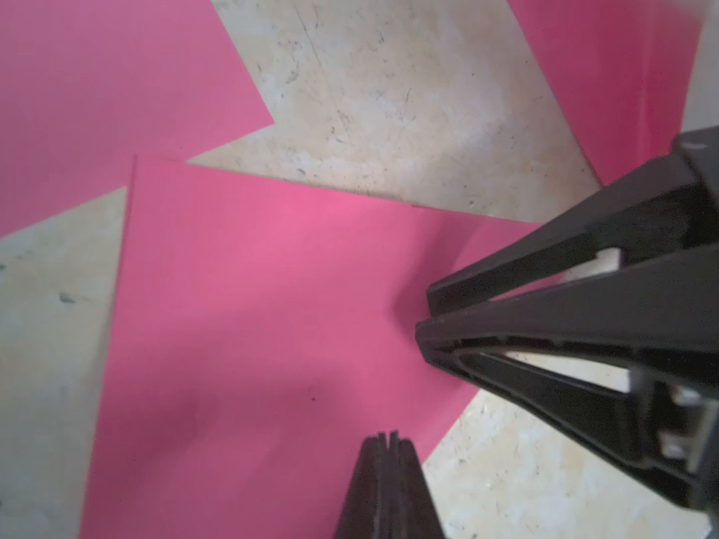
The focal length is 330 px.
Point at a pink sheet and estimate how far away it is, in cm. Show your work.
Pixel: (265, 360)
Opposite edges: (110, 347), (463, 408)
Span in pixels = √((463 - 110)² + (408 - 347)²) = 358 px
Actual span ≈ 11.7 cm
Depth = focal length × actual span / span in pixels = 330 × 11.7 / 358 = 10.8 cm
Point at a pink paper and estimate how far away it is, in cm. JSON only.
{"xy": [612, 39], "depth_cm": 17.3}
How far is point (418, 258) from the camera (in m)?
0.13
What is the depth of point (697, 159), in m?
0.08
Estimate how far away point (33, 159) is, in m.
0.09
